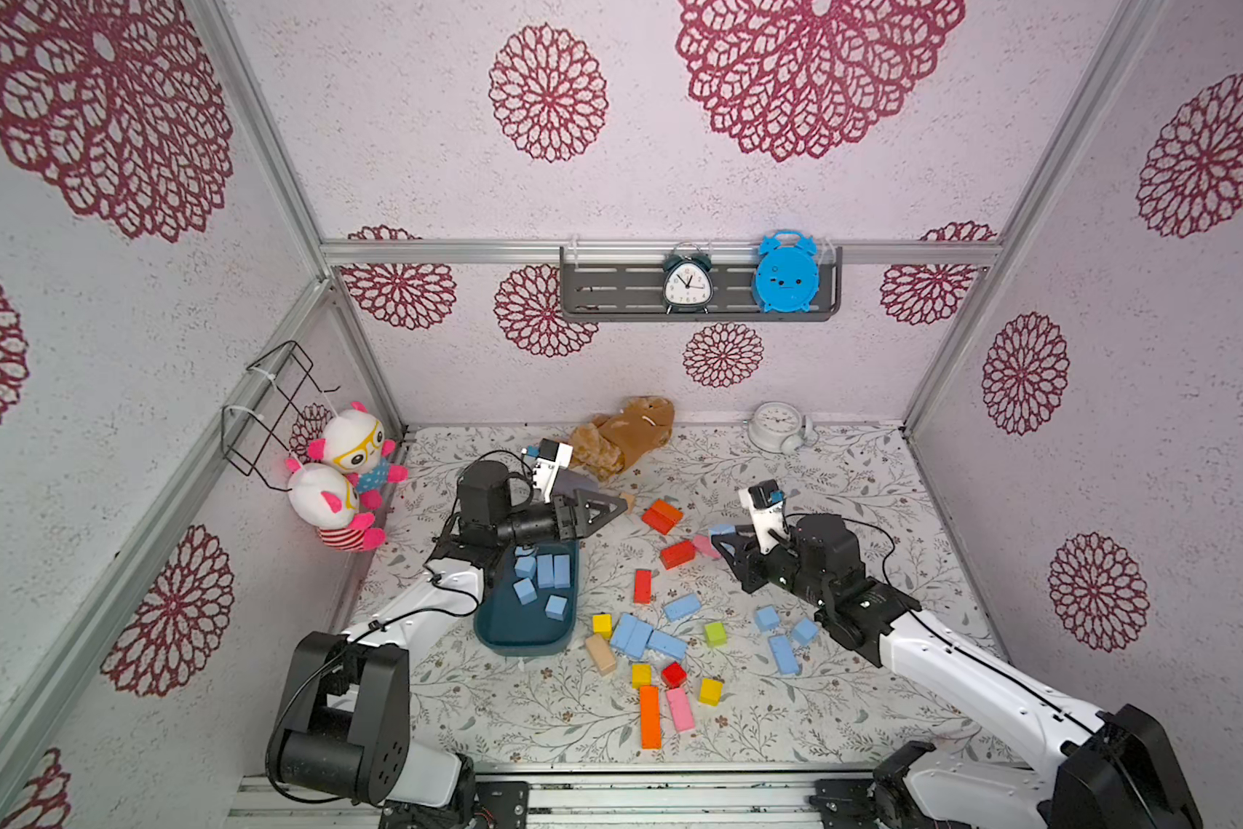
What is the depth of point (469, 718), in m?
0.839
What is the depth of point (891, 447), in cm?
121.2
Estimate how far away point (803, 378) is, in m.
1.192
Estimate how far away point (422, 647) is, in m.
0.522
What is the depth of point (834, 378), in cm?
119.1
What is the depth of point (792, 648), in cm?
90.8
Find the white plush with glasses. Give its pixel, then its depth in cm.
(354, 442), 94.6 cm
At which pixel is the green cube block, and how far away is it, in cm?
(715, 632), 90.4 cm
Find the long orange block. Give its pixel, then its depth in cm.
(650, 696), 85.8 cm
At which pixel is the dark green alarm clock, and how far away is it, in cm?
(688, 291), 92.1 cm
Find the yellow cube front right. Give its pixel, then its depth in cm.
(710, 691), 84.6 cm
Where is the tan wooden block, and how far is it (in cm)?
(599, 648), 88.9 cm
